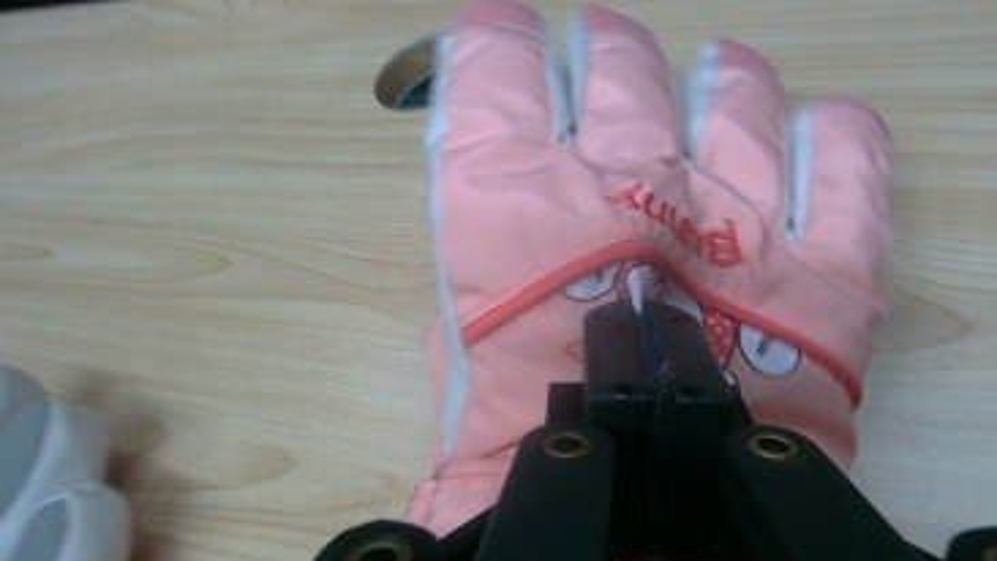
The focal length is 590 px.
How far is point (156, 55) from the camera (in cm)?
31.8
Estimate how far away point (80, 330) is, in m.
0.214
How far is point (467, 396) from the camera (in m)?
0.117
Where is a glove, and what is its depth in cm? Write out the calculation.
Pixel: (622, 189)
Opposite edges: (441, 266), (876, 288)
Size in the image = √((876 - 441)² + (288 - 266)²) = 436 px
Physical size ≈ 8.9 cm
Depth = focal length × physical size / size in the image = 590 × 8.9 / 436 = 12.0 cm
